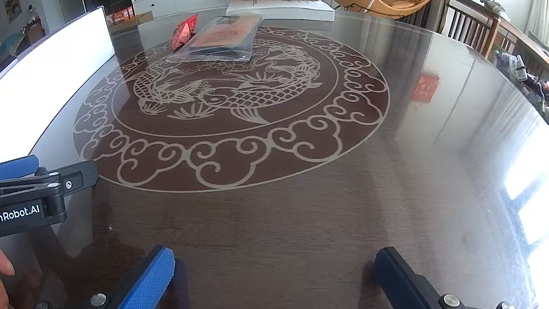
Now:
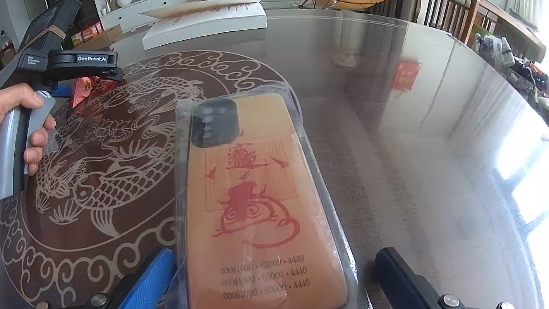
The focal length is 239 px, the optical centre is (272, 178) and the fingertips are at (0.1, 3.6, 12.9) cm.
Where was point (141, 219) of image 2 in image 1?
[288, 114]
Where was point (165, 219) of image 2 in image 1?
[312, 116]
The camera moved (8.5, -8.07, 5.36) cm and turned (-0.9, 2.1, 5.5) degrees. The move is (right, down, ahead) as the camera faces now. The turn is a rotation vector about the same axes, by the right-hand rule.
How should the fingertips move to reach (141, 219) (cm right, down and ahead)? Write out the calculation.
In image 1: (288, 114)
Lens distortion: too large to triangulate
Depth by eye ~ 13.3 cm
Right of the camera ~ -8.3 cm
Down from the camera ~ 2.6 cm
Offset = (right, down, depth) - fingertips = (-8.3, 2.6, 13.3) - (0.1, 3.6, 12.9) = (-8.4, -1.0, 0.4) cm
Between the fingers? no
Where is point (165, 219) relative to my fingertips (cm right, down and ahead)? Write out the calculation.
In image 1: (312, 116)
Lens distortion: too large to triangulate
Depth by eye ~ 13.3 cm
Right of the camera ~ -6.4 cm
Down from the camera ~ 2.5 cm
Offset = (right, down, depth) - fingertips = (-6.4, 2.5, 13.3) - (0.1, 3.6, 12.9) = (-6.5, -1.1, 0.4) cm
Between the fingers? no
